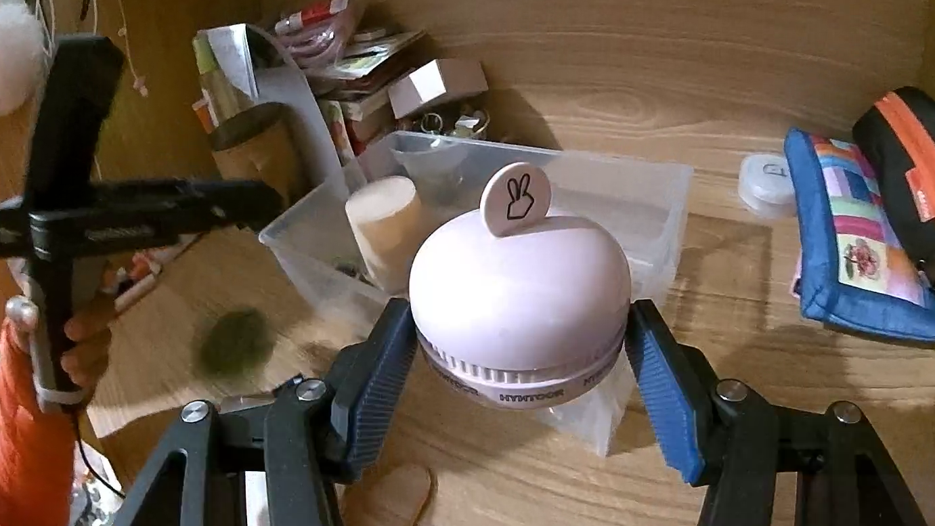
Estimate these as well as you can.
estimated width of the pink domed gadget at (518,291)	6 cm
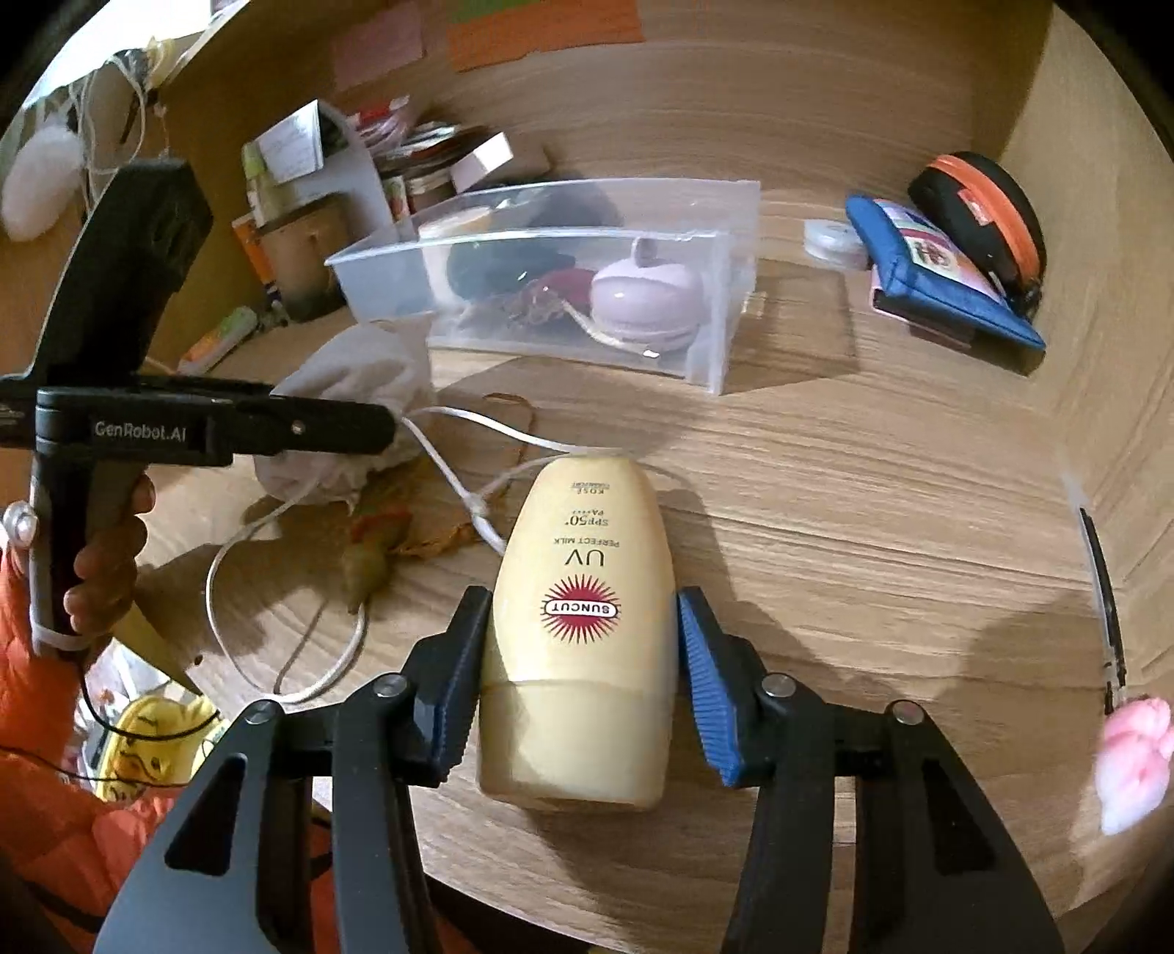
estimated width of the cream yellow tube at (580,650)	4 cm
